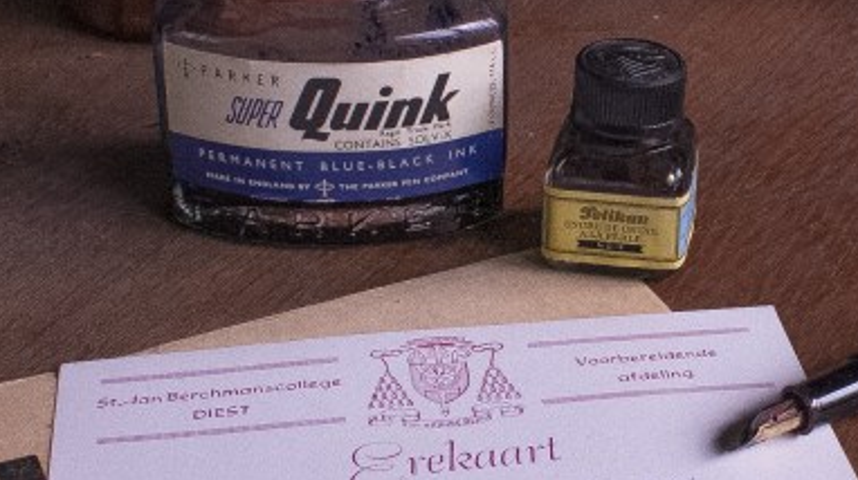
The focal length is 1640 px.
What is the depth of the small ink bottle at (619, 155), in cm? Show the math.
Edge pixels: (633, 38), (613, 271)
True size ≈ 6.4 cm
Apparent size = √((633 - 613)² + (271 - 38)²) = 234 px
Depth = focal length · true size / apparent size = 1640 · 6.4 / 234 = 44.9 cm
